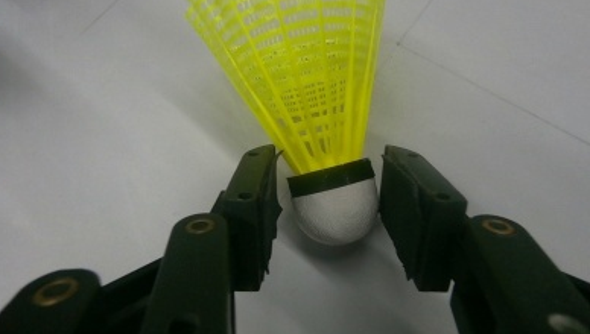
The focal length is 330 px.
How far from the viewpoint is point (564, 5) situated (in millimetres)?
134

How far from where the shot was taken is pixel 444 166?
117mm

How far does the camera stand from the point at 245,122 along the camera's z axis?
128 mm

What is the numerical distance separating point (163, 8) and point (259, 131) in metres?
0.08

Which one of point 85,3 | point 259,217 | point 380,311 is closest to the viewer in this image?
point 259,217

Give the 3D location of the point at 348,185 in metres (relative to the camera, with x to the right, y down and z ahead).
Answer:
(0.013, 0.005, 0.082)

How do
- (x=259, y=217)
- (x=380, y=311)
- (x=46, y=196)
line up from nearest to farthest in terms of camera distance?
(x=259, y=217)
(x=380, y=311)
(x=46, y=196)

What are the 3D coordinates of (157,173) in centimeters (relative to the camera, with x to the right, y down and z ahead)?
(-5.1, 0.3, 12.5)

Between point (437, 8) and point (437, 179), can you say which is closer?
point (437, 179)

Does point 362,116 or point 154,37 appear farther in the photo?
point 154,37

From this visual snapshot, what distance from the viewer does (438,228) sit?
0.07 meters

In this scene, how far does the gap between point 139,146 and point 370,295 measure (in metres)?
0.10

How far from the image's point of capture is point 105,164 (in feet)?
0.42

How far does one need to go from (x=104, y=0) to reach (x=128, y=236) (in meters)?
0.11

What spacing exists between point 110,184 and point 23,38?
0.285 ft

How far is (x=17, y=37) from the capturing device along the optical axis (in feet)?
0.49

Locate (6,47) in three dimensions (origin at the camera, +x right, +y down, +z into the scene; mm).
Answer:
(-128, -53, 149)

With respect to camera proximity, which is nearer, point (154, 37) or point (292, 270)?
point (292, 270)

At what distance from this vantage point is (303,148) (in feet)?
0.28

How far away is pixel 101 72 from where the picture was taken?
0.463 feet

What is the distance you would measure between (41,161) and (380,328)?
138mm

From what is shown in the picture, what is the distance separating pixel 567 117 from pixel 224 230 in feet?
0.43

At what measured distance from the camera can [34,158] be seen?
5.14 inches
